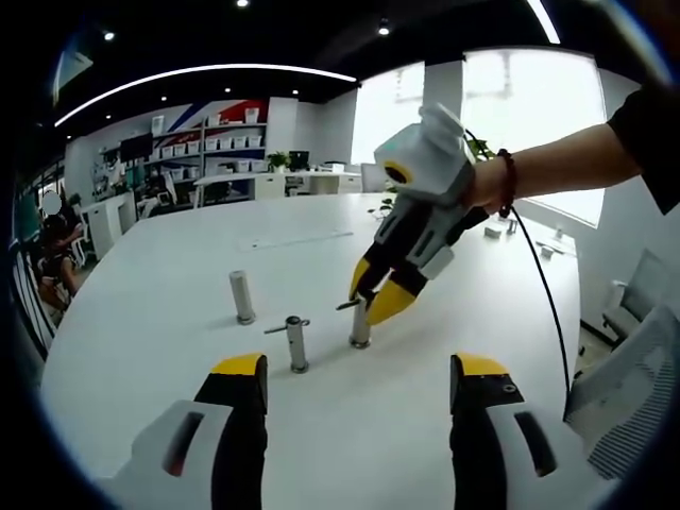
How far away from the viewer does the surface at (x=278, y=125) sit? approximately 4.60 metres
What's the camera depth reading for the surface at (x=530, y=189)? approximately 0.16 metres
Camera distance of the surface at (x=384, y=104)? approximately 3.29 metres
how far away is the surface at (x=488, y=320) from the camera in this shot approximately 0.28 metres
